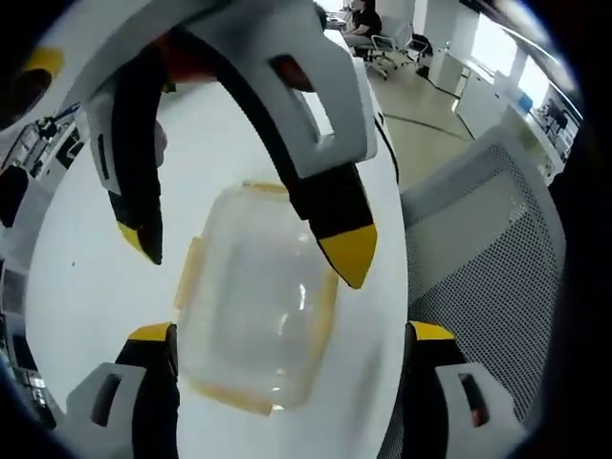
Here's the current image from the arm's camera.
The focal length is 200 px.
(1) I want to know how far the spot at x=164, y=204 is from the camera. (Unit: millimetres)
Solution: Roughly 261mm.
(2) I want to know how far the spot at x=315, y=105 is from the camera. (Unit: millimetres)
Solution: Roughly 350mm.
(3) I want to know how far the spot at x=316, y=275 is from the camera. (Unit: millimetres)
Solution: Roughly 211mm.
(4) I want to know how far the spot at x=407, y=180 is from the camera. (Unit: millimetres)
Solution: Roughly 1290mm.
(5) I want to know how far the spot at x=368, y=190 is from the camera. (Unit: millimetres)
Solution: Roughly 257mm.
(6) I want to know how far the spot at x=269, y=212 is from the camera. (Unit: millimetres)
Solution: Roughly 246mm.
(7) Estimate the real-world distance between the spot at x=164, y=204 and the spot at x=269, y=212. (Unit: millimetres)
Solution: Roughly 172mm.
